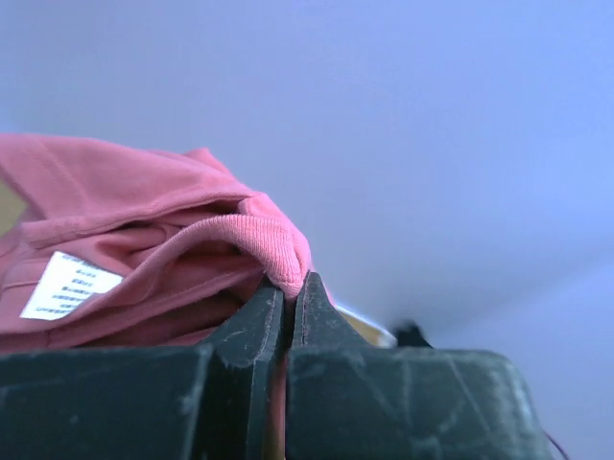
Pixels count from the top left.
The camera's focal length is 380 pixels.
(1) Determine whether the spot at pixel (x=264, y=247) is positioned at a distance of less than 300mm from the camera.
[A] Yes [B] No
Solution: A
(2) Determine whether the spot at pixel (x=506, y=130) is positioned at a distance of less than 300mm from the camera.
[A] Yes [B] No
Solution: B
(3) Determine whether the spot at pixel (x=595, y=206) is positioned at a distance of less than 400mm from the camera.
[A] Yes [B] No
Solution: B
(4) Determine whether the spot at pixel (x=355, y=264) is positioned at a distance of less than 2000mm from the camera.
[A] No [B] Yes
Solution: B
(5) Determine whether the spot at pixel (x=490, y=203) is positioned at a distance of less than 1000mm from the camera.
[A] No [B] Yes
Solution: B
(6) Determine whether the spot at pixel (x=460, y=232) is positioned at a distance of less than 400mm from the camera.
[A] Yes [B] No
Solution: B
